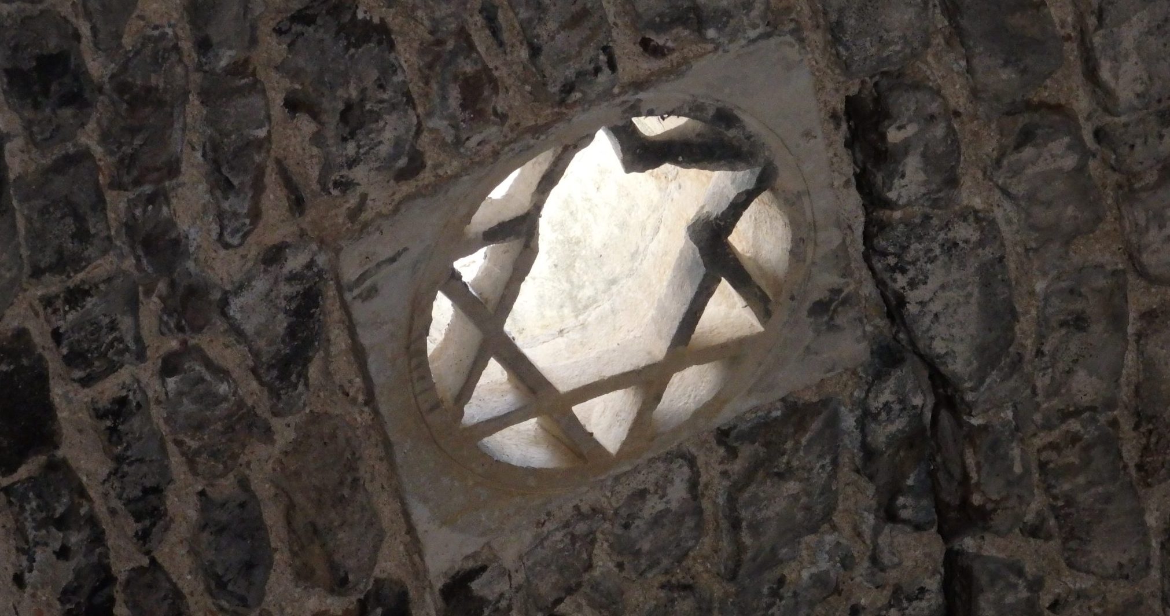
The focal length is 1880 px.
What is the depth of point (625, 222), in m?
2.670
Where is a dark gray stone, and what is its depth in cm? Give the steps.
Location: (897, 437)
Edge pixels: (890, 341), (907, 524)
Span in the image = √((907 − 890)² + (524 − 341)²) = 184 px
Actual span ≈ 25.4 cm
Depth = focal length × actual span / span in the image = 1880 × 25.4 / 184 = 259.5 cm
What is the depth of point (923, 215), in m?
2.457
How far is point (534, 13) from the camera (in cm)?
219.2
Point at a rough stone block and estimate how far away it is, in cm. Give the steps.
Location: (948, 288)
Edge pixels: (911, 218), (990, 373)
Span in the image = √((990 − 911)² + (373 − 218)²) = 174 px
Actual span ≈ 23.1 cm
Depth = focal length × actual span / span in the image = 1880 × 23.1 / 174 = 249.6 cm
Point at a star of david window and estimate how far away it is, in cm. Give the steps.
Location: (606, 299)
Edge pixels: (438, 439), (768, 158)
Span in the image = √((768 − 438)² + (439 − 158)²) = 433 px
Actual span ≈ 57.0 cm
Depth = focal length × actual span / span in the image = 1880 × 57.0 / 433 = 247.5 cm
